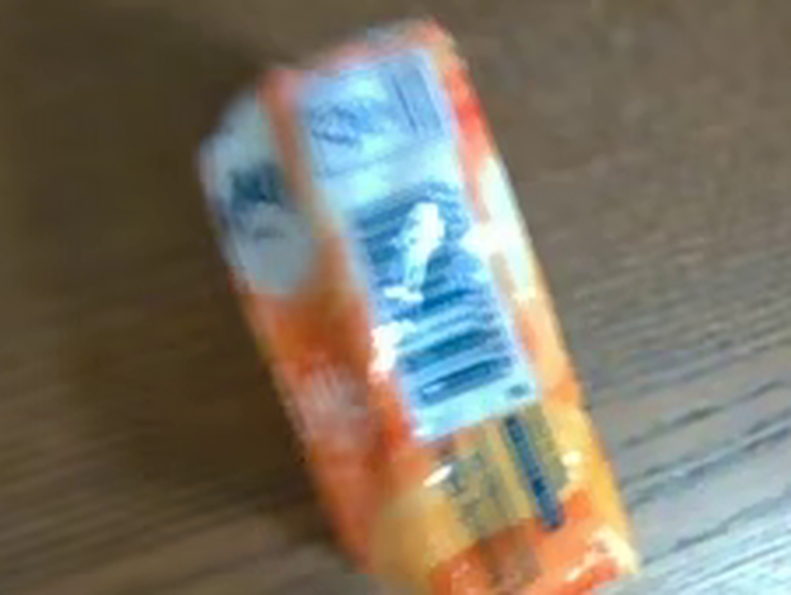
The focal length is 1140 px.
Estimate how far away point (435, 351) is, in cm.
13.2
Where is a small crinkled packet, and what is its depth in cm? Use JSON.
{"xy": [348, 162], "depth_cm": 13.1}
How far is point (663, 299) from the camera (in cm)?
19.9
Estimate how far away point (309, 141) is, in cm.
13.1
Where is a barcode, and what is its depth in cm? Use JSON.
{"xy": [463, 376], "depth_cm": 13.3}
